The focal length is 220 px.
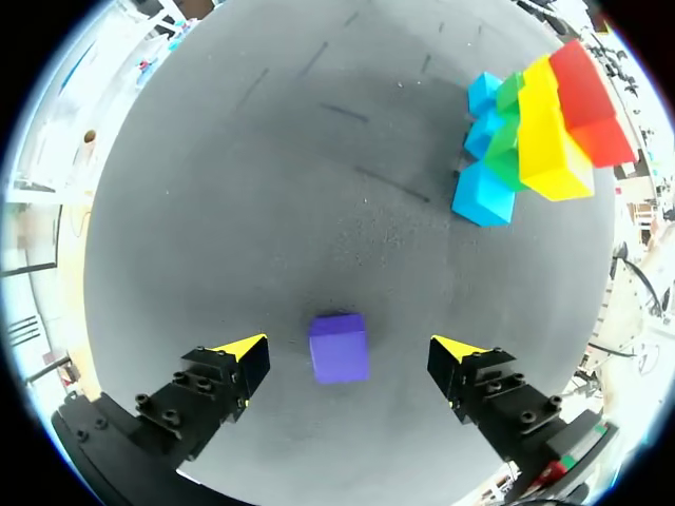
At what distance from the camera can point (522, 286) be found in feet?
0.47

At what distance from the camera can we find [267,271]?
0.13 meters

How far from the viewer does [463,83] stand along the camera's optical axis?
0.420ft

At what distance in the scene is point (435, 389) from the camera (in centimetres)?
14.5

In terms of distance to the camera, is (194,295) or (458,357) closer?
(458,357)

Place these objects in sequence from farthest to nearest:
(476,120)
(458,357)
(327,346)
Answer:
(476,120)
(327,346)
(458,357)

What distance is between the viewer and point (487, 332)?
0.14m

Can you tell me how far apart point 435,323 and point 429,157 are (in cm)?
11.3

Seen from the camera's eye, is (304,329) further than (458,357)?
Yes

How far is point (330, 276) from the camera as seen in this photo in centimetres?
13.5

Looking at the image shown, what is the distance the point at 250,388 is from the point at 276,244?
8.5 centimetres

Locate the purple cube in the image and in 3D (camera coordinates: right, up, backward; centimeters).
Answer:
(338, 346), at (-0.5, -4.6, -10.8)

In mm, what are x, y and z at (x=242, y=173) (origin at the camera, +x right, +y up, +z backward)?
(-70, 56, -129)

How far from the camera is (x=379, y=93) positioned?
0.419 ft

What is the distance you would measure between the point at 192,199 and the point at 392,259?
0.15 metres

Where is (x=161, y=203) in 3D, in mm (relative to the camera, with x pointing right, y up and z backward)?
(-147, 43, -126)

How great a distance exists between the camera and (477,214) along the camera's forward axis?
4.73 inches
